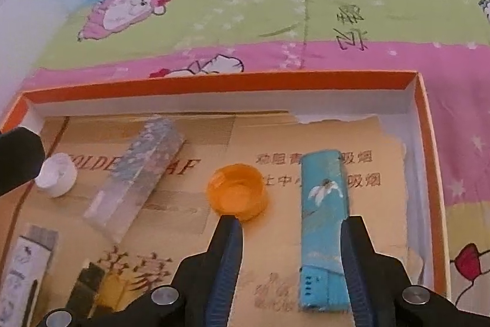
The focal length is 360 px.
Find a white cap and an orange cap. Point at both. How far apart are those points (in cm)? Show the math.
White cap: pixel (56, 172), depth ≈ 20.3 cm
Orange cap: pixel (236, 191), depth ≈ 18.6 cm
Offset across the image ≈ 12.7 cm
Depth offset = 20.3 - 18.6 = 1.7 cm
Distance = sqrt(offset across the image^2 + depth offset^2) = sqrt(12.7^2 + 1.7^2) = 12.8 cm
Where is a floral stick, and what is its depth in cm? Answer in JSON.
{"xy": [136, 179], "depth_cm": 18.3}
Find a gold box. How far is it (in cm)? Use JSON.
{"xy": [95, 286], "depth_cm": 14.9}
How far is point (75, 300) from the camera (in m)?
0.141
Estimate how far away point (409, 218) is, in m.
0.166
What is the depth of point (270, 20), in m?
0.294
